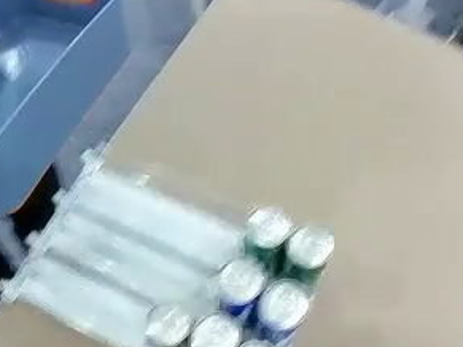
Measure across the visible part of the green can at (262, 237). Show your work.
True span ≈ 4.6 cm
Edge pixels: (245, 232), (284, 244)
Span in pixels = √((284 - 245)² + (244 - 232)²) = 41 px
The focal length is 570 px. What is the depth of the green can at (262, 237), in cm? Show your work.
Depth = focal length · true span / span in pixels = 570 · 4.6 / 41 = 64.0 cm
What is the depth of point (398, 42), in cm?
90.6
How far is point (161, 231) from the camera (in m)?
0.793
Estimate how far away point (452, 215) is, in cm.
76.9
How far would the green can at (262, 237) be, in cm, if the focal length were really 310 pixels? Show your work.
Depth = focal length · true span / span in pixels = 310 · 4.6 / 41 = 34.8 cm
